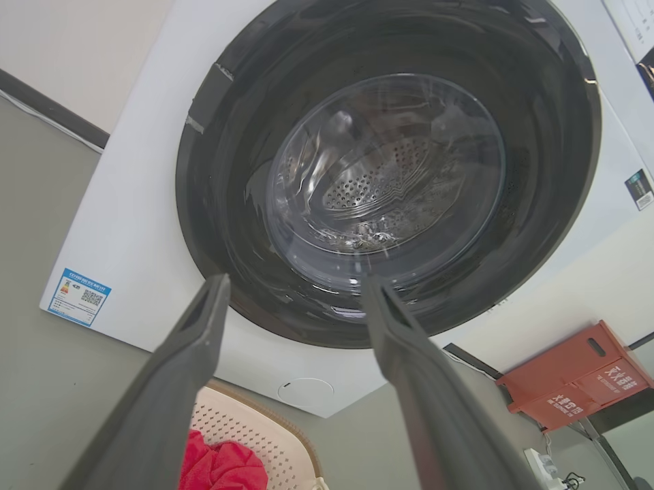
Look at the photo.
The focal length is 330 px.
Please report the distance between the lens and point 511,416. Around 1651 millimetres.
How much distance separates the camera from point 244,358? 574 millimetres or so.
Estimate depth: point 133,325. About 507 millimetres from the camera.
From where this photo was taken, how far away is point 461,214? Roughly 501 millimetres.
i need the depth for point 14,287 Roughly 492 millimetres from the viewpoint.
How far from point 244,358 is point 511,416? 1640 millimetres
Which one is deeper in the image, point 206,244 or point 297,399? Point 297,399 sits farther back.
